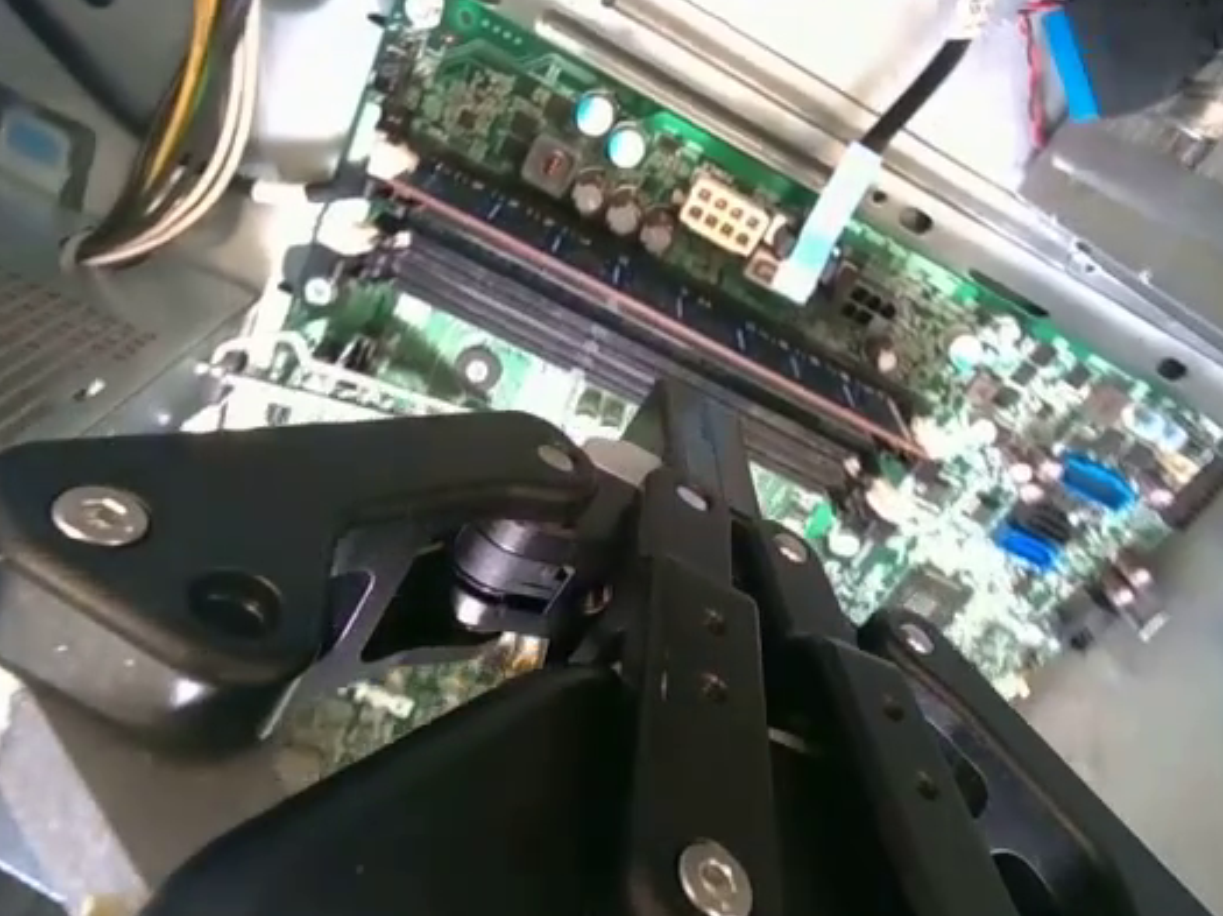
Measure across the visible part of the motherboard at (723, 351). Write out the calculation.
Actual size ≈ 23.4 cm
Edge pixels: (364, 199), (1164, 539)
Size in the image = √((1164 - 364)² + (539 - 199)²) = 869 px
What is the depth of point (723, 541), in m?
0.11
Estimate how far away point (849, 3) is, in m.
0.21
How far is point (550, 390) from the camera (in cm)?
24.5
